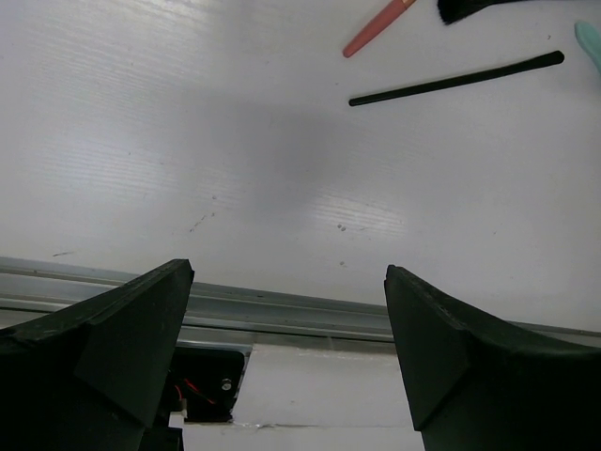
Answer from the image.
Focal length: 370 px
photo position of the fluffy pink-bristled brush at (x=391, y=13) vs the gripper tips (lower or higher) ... higher
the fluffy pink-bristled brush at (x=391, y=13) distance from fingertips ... 21 cm
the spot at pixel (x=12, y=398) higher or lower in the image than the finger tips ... lower
